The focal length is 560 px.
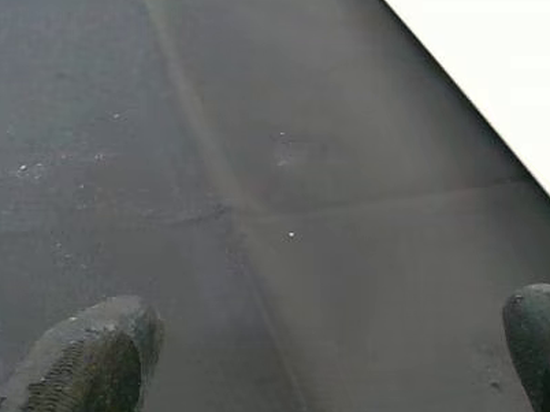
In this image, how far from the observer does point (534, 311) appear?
8.8 cm

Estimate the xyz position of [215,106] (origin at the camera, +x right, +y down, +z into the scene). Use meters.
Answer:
(-0.027, -0.045, 0.256)

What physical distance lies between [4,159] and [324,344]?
14.1 cm

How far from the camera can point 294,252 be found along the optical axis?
200mm

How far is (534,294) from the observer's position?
9.2 cm

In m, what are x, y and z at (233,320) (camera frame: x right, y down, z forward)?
(-0.013, 0.037, 0.175)

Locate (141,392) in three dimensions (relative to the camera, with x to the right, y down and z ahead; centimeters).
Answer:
(-2.2, 3.0, 8.9)

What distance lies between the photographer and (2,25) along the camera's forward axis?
0.286 meters

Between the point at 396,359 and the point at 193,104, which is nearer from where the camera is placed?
the point at 396,359

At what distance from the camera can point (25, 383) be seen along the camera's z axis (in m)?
0.069

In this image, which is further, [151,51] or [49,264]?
[151,51]

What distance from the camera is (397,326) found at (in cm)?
18.0

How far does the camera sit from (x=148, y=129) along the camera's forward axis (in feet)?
0.784

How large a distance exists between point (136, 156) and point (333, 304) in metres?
0.100

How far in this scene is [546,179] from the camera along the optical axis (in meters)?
0.236

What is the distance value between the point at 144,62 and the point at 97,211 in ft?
0.329

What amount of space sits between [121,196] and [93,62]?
0.092 metres

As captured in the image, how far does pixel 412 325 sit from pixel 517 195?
0.086m

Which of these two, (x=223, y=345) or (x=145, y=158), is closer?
(x=223, y=345)

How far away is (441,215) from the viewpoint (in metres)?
0.221

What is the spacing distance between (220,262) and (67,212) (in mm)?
58
